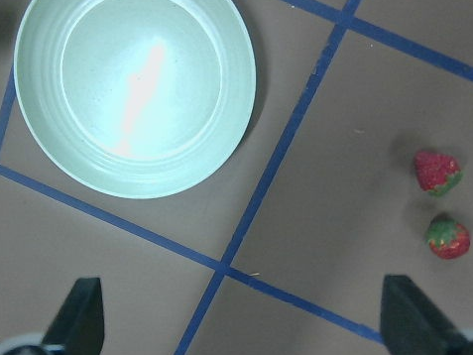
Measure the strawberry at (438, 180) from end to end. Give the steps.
Physical size ≈ 3.2 cm
Endpoints: (438, 154), (438, 195)
Size in pixels = 195 − 154 = 41 px
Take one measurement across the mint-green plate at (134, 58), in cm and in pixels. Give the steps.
Physical size ≈ 19.4 cm
Endpoints: (22, 109), (247, 34)
Size in pixels = √((247 − 22)² + (109 − 34)²) = 237 px
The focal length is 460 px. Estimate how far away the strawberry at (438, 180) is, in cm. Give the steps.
Distance from the camera = focal length × physical size / size in pixels = 460 × 3.2 / 41 = 35.9 cm
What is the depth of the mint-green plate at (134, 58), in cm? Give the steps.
Distance from the camera = focal length × physical size / size in pixels = 460 × 19.4 / 237 = 37.7 cm
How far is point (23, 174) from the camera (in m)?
0.430
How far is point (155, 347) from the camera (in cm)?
46.3
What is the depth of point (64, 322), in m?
0.117
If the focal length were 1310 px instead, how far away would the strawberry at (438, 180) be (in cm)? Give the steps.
Distance from the camera = focal length × physical size / size in pixels = 1310 × 3.2 / 41 = 102.2 cm
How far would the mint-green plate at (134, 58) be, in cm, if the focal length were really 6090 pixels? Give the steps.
Distance from the camera = focal length × physical size / size in pixels = 6090 × 19.4 / 237 = 498.5 cm
